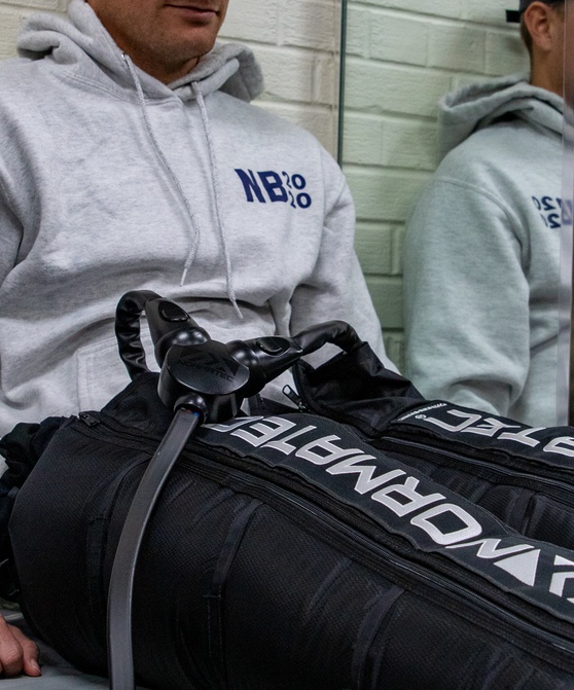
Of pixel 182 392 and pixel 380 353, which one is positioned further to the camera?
pixel 380 353

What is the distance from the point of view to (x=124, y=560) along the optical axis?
993 mm

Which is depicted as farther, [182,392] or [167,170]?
[167,170]

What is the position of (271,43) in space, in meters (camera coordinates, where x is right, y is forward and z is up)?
(-0.02, 1.89, 0.44)

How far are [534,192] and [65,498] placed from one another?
2.85 ft

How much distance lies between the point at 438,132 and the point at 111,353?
0.70 m

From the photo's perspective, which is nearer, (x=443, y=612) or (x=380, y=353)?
(x=443, y=612)

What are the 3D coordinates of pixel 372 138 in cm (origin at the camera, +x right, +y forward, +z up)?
(13, 194, 31)

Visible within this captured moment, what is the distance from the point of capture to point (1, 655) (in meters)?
1.18

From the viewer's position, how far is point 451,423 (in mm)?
1271

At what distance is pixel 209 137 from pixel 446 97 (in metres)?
0.46

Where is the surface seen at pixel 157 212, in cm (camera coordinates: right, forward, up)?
(-15, 154, 16)

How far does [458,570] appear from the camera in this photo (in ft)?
2.84

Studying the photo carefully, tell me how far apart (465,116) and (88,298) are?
67cm

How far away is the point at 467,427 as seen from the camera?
1253 mm

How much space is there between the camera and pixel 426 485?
0.99 metres

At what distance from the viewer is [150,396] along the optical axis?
1.19 metres

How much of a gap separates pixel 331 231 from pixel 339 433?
2.15ft

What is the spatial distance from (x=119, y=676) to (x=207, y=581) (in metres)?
0.10

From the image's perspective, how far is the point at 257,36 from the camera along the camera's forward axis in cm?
188

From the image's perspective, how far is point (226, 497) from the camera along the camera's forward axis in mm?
1044

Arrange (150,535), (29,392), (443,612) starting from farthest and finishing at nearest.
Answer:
(29,392) > (150,535) > (443,612)

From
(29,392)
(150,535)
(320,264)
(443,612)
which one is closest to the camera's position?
(443,612)
